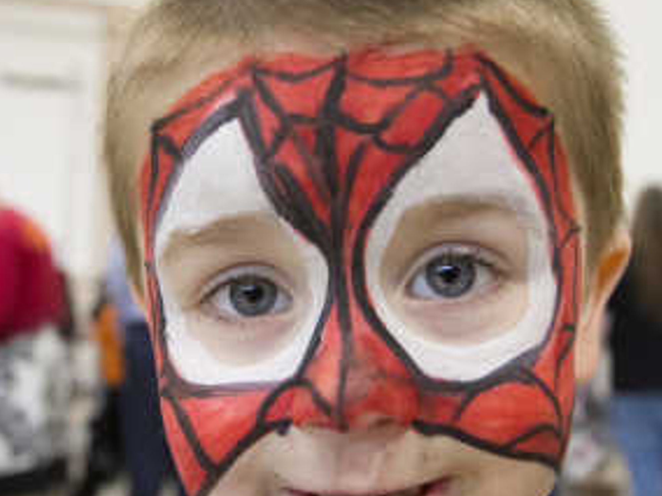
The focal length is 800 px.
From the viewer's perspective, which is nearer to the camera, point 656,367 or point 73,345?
point 656,367

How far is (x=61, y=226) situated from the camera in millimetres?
6446

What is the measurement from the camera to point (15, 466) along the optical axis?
207 centimetres

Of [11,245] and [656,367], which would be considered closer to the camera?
[11,245]

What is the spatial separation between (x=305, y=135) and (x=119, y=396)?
2169 millimetres

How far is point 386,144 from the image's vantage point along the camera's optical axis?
48 centimetres

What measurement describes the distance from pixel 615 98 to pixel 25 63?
663 centimetres

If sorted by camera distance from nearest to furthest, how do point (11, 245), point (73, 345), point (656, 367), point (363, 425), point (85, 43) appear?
point (363, 425)
point (11, 245)
point (656, 367)
point (73, 345)
point (85, 43)

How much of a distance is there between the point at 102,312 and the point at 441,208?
2.28 meters

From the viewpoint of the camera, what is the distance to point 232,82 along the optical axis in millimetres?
498

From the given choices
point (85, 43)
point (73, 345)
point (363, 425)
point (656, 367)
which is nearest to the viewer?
point (363, 425)

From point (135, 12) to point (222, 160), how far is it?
7.3 inches

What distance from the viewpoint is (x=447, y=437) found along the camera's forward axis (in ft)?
1.55

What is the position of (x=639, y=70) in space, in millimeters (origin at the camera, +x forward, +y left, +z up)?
(4462, -1626, 934)

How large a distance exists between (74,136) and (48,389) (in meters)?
4.76

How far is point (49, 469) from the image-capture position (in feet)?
7.17

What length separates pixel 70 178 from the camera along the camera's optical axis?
6.50 meters

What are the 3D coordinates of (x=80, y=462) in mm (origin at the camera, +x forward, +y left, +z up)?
(3419, 1118, -957)

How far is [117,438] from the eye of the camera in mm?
2681

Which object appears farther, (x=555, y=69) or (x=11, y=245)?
(x=11, y=245)

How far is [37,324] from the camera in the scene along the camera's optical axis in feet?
6.96

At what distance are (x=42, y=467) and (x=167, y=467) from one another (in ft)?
2.48

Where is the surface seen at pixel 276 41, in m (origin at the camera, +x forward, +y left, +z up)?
(0.50, 0.03, 0.13)
